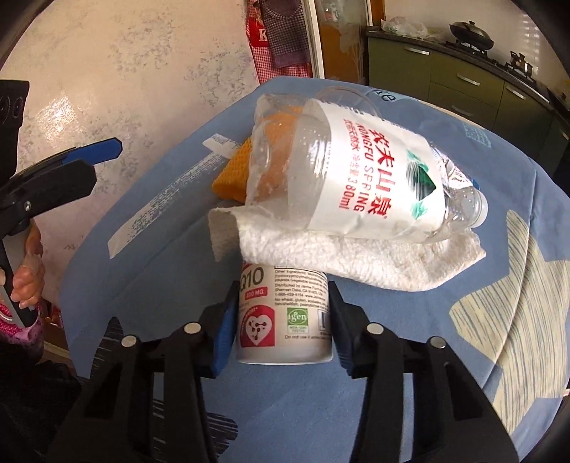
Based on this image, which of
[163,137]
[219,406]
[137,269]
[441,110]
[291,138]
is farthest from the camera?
[163,137]

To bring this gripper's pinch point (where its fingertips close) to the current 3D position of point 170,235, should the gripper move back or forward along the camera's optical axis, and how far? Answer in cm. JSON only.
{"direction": "forward", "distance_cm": 5.7}

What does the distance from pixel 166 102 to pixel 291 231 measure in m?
0.836

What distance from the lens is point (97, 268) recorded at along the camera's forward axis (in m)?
0.181

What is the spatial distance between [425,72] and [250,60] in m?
0.985

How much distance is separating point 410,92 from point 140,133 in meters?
1.434

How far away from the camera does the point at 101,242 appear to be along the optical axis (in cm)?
20.3

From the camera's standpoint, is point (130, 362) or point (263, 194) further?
point (263, 194)

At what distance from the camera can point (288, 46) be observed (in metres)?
0.690

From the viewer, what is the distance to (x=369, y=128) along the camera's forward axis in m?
0.078

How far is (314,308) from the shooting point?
89 mm

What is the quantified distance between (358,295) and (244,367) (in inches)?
3.33

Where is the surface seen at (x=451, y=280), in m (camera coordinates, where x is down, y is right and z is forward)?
(0.033, 0.119, 0.119)

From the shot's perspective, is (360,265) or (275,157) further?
(360,265)

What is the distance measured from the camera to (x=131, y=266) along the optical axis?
6.84 inches

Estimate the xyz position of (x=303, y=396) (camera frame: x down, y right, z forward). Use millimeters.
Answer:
(93, 11, 100)

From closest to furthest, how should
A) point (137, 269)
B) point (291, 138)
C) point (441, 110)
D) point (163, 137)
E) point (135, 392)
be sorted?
1. point (135, 392)
2. point (291, 138)
3. point (137, 269)
4. point (441, 110)
5. point (163, 137)

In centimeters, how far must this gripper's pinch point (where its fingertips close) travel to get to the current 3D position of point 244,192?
8.7

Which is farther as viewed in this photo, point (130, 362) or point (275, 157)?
point (275, 157)

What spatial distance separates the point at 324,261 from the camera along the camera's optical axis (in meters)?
0.096

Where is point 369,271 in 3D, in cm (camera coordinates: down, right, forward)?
(2.0, 4.4, 10.6)

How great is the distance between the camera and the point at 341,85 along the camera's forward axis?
289 millimetres

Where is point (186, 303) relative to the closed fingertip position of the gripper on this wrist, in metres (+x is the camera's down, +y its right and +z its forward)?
(0.015, -0.073, 0.016)

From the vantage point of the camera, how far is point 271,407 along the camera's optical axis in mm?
98

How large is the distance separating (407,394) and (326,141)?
14.0 cm

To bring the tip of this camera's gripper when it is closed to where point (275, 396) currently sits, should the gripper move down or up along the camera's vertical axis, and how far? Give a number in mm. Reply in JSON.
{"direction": "down", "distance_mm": 58}

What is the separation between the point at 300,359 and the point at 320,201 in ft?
0.205
